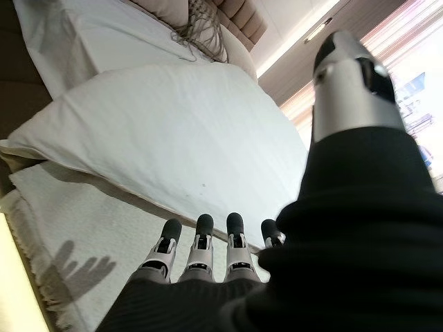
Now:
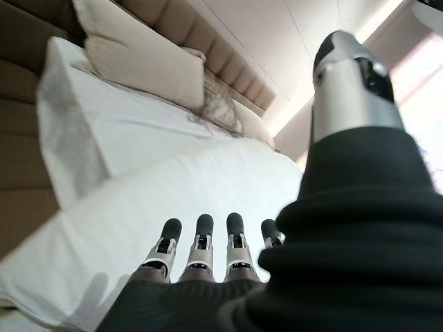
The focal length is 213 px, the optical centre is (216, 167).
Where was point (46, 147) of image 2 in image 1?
[30, 44]
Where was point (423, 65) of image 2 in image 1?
[418, 13]
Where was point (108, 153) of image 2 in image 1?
[94, 53]
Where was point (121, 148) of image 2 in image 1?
[105, 51]
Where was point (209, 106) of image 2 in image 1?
[193, 26]
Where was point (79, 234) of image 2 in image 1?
[80, 108]
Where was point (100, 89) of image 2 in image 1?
out of view
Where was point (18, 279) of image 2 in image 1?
[35, 134]
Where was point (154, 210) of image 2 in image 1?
[139, 100]
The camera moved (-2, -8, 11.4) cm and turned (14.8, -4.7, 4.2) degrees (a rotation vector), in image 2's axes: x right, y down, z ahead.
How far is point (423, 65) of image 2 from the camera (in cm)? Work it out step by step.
Same point in image 1: (418, 13)
Lens distortion: small
Corrected for the turn = (418, 13) rotated by (-14.8, 4.7, -4.2) degrees = (411, 64)
Disparity in x = 411 - 423 = -12 px
Pixels from centre = 411 - 216 = 195 px
Depth = (focal length * move right - pixels from centre * move ahead) / disparity = (213 * (-2) - 195 * 11.4) / (-12) = (-426 - 2223) / (-12) = -2649 / (-12) = 220.8 cm
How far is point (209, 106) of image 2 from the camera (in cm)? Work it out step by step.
Same point in image 1: (193, 26)
Lens distortion: small
Corrected for the turn = (193, 26) rotated by (-14.8, 4.7, -4.2) degrees = (205, 97)
Disparity in y = 97 - 106 = -9 px, too small to triangulate
Depth by eye ~ 114.1 cm
